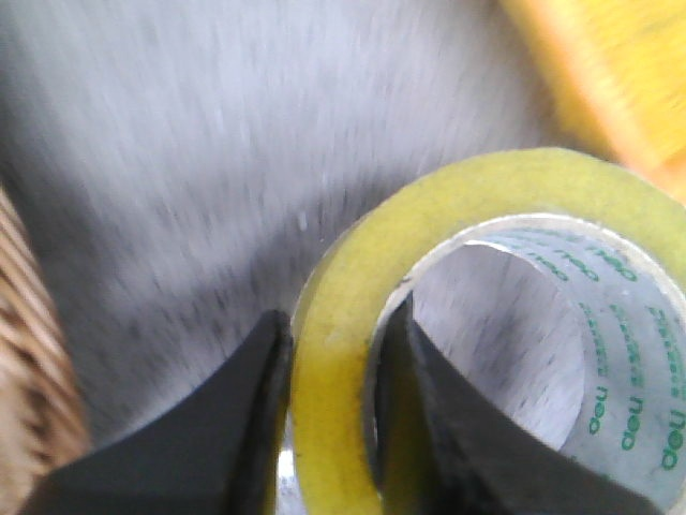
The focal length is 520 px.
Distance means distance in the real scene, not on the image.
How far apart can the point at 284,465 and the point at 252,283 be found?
0.243 ft

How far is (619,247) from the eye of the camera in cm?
12.1

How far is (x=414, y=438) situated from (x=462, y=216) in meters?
0.05

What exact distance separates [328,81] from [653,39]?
149 millimetres

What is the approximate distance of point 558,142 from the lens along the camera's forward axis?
0.24 meters

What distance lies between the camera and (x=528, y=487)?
2.44 inches

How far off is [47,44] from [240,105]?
7.8 centimetres

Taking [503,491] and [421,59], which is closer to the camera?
[503,491]

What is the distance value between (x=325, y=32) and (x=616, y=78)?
0.427 feet

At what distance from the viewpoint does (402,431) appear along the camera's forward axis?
3.74 inches

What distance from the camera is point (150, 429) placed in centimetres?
7.2

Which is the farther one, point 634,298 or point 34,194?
point 34,194

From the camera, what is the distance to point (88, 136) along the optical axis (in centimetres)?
20.7

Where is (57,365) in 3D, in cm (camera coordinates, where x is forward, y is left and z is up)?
(13.3, 7.2, -3.3)

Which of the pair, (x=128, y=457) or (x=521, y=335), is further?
(x=521, y=335)

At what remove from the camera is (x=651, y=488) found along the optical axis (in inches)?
5.10

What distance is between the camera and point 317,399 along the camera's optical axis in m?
0.11

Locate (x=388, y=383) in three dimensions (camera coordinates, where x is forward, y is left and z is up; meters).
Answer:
(0.109, -0.009, -0.031)

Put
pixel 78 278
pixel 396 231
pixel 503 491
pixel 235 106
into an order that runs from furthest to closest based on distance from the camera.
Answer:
1. pixel 235 106
2. pixel 78 278
3. pixel 396 231
4. pixel 503 491

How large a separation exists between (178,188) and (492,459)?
172 millimetres

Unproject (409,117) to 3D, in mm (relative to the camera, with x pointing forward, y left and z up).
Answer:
(232, -29, 51)

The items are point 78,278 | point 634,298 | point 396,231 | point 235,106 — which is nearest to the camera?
point 396,231

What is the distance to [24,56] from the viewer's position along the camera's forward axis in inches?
8.15
